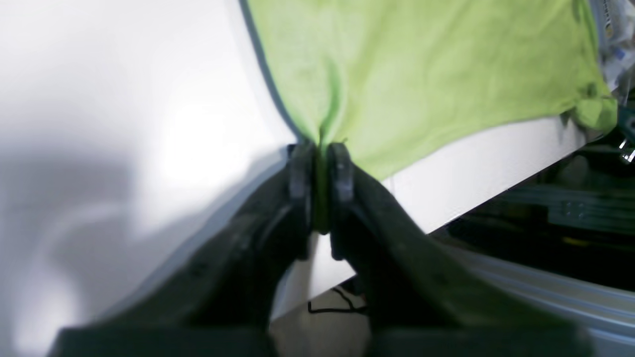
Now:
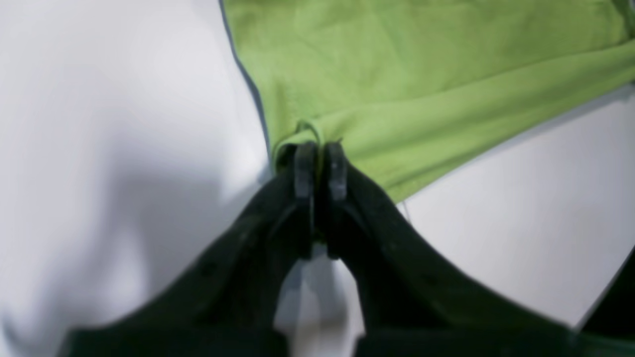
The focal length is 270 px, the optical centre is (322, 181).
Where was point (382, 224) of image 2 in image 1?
on the gripper
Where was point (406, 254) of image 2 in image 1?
on the gripper
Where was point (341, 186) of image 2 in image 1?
on the gripper
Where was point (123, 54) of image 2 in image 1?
out of view
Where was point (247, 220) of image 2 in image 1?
on the gripper
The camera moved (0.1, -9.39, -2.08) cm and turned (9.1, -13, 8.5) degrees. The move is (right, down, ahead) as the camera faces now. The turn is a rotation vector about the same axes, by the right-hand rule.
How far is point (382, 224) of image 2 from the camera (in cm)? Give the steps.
In image 1: it moves with the camera, so can't triangulate
Estimated depth ≈ 7.3 cm
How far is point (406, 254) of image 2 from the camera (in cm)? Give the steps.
In image 1: it moves with the camera, so can't triangulate
Estimated depth ≈ 6.3 cm
